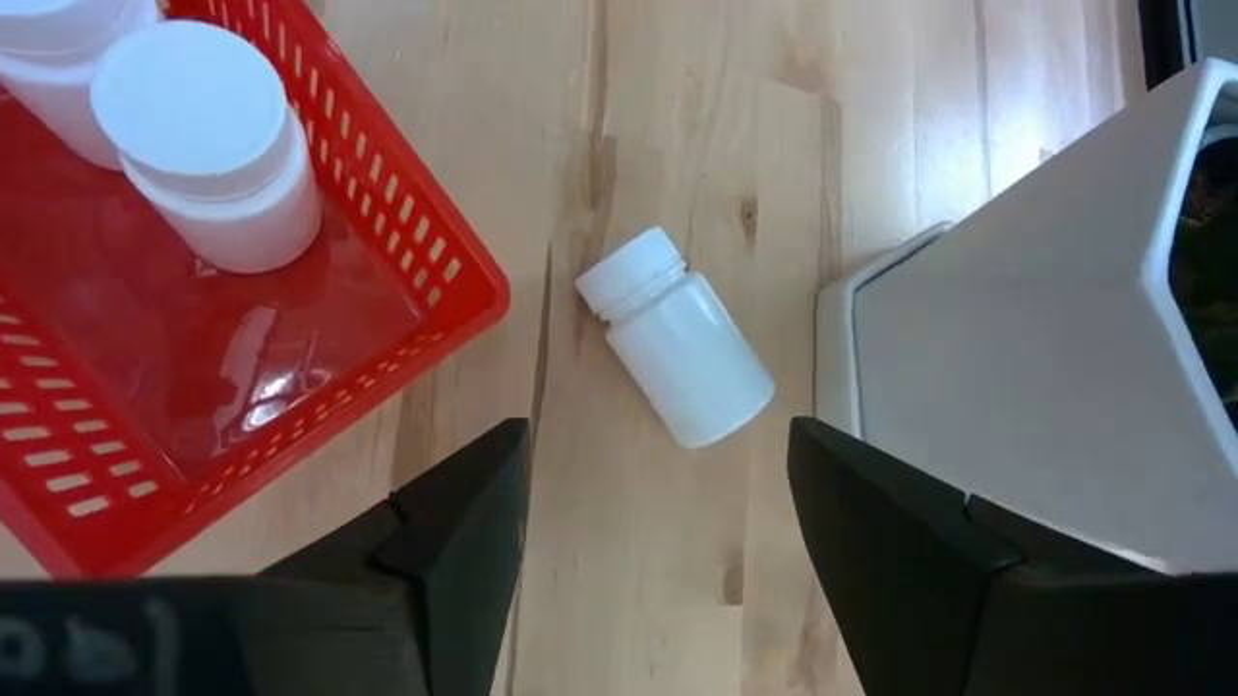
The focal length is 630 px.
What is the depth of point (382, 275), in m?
0.208
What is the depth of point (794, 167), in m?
0.277
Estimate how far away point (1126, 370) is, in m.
0.143
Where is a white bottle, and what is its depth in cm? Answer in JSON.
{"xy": [677, 341], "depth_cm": 20.3}
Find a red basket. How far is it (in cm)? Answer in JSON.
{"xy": [186, 374], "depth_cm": 18.4}
